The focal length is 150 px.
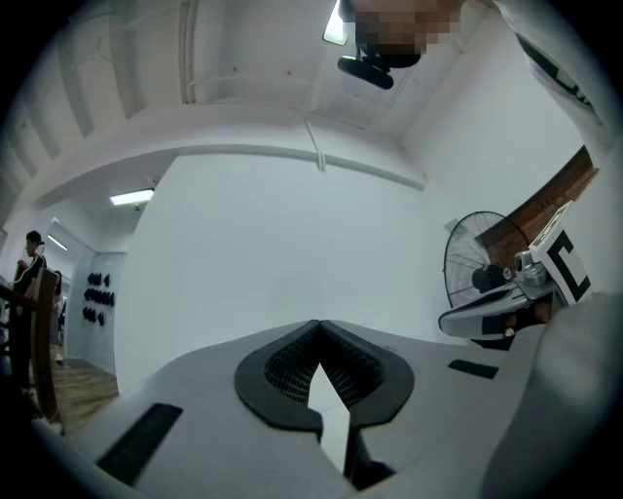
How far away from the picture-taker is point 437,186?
1.354 m

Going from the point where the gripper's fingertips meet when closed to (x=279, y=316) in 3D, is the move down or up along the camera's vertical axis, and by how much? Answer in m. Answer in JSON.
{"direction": "down", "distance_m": 0.191}

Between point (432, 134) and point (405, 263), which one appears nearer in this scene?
point (405, 263)

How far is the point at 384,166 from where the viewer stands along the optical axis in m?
1.254

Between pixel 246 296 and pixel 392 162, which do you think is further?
pixel 392 162

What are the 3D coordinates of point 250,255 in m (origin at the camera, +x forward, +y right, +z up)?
(0.574, -0.269, -0.029)

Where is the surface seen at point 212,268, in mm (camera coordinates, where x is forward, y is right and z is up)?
(505, -406, -77)

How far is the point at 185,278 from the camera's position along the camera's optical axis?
45.3 cm

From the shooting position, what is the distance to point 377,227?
2.826 ft

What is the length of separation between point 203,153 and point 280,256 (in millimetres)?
1021

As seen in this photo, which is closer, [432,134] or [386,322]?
[386,322]

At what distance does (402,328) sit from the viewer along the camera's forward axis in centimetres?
58.6

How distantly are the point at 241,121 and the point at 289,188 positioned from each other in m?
1.075

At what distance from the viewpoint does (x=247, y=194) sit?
2.375 ft

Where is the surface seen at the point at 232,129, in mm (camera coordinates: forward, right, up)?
(960, -726, 1038)

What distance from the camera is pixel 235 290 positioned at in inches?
19.41

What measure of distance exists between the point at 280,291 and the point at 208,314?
0.277m

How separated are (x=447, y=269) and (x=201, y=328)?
1102mm

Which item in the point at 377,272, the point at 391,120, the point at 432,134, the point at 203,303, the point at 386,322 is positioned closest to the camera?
the point at 203,303

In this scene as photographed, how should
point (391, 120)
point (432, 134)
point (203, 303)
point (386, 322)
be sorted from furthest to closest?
point (391, 120)
point (432, 134)
point (386, 322)
point (203, 303)

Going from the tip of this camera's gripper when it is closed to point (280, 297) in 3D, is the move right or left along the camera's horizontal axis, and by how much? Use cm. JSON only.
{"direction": "left", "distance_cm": 14.0}

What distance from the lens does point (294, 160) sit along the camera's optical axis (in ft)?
3.244

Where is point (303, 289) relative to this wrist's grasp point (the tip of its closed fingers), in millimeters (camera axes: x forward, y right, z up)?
(457, -59, -109)

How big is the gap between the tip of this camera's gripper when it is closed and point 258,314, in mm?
462

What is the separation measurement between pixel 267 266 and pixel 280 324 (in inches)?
8.97

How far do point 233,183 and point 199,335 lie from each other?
763mm

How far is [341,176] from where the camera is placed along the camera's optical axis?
1033 mm
